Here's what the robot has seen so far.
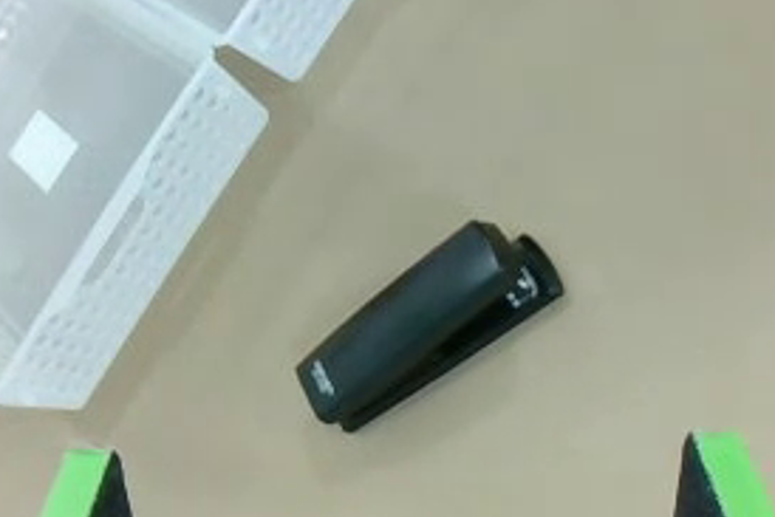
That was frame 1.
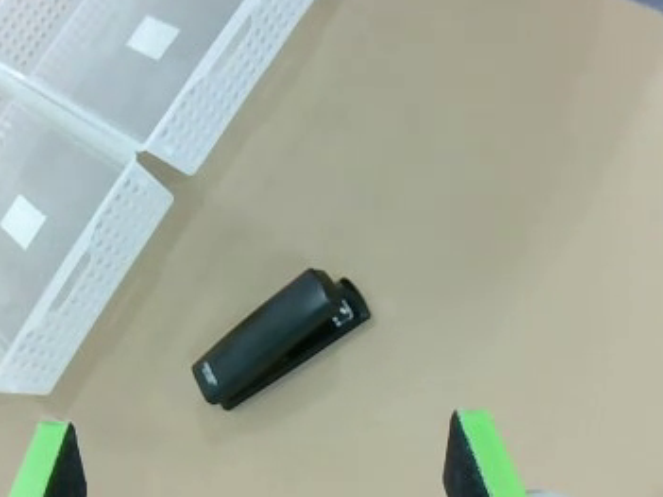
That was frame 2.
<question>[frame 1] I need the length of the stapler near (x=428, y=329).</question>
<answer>roughly 4.7 inches</answer>
